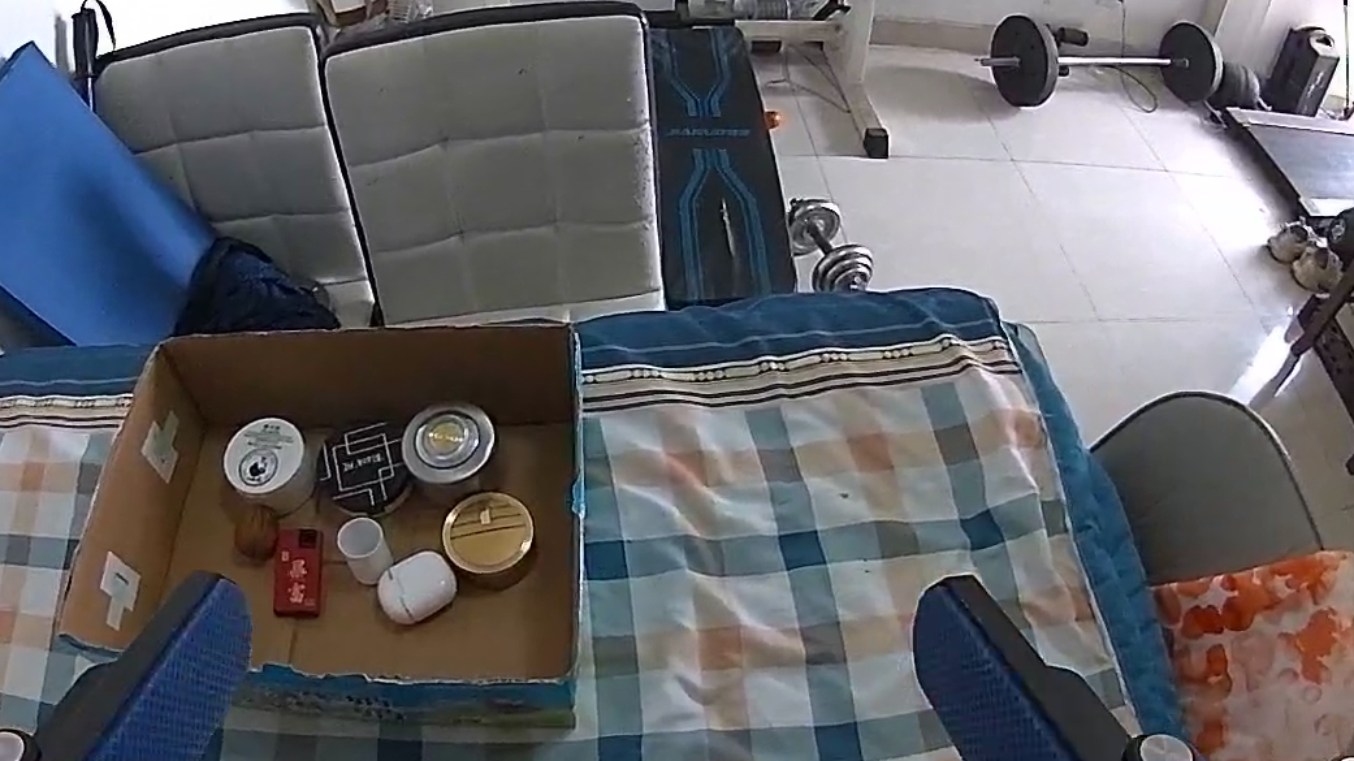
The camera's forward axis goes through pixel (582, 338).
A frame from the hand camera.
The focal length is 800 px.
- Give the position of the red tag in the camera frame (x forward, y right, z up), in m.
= (0.583, -0.224, -0.168)
